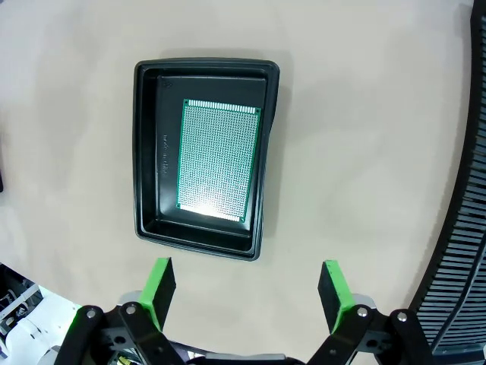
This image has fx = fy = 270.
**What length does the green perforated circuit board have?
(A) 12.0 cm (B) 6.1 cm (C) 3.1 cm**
(A)

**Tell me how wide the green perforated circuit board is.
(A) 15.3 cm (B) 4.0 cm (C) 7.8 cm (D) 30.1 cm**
(C)

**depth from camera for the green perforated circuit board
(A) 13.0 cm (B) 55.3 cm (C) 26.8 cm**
(C)

